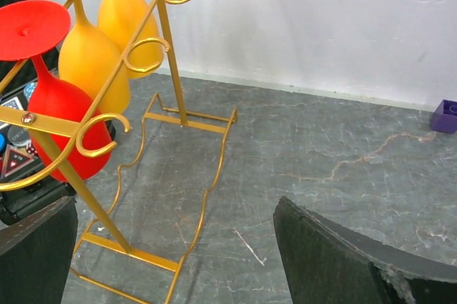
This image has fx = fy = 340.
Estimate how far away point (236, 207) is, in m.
0.530
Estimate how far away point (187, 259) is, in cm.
49.7
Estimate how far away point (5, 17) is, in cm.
27.3
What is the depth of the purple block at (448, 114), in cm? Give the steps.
True size ≈ 5.0 cm
Endpoints: (445, 132), (451, 101)
Size in pixels = √((451 - 445)² + (132 - 101)²) = 32 px
Depth = focal length × true size / size in pixels = 340 × 5.0 / 32 = 53.1 cm
